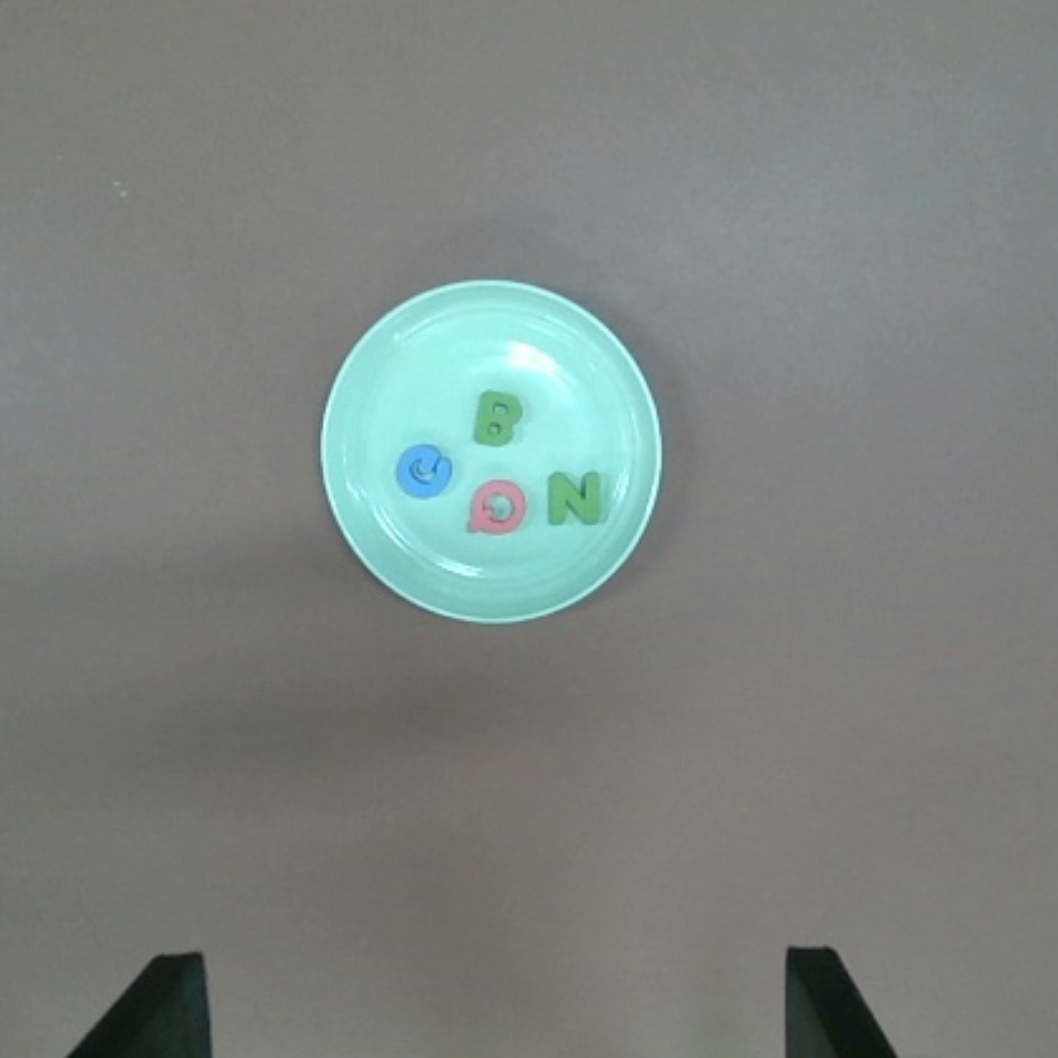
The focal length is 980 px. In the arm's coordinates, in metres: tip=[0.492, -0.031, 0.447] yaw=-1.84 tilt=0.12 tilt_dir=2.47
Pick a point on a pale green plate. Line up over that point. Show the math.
Pale green plate: at (380, 544)
Spot straight below the gripper: (571, 541)
Error right in the image ≈ -0.115 m
Error up in the image ≈ 0.000 m
Image right, in the arm's axes = (cos(yaw), sin(yaw)) = (cos(-1.84), sin(-1.84)) = (-0.266, -0.964)
Image up, in the arm's axes = (-sin(yaw), cos(yaw)) = (0.964, -0.266)
Move = error right × image right + error up × image up = -0.115 × (-0.266, -0.964) + 0.000 × (0.964, -0.266) = (0.031, 0.111) m
Target = tip + move = (0.492, -0.031) + (0.031, 0.111) = (0.523, 0.080) m
Distance to move = √(0.031² + 0.111²) = 0.115 m
Lined up to begin with (within 0.02 m)? 0.115 ≥ 0.02, so no
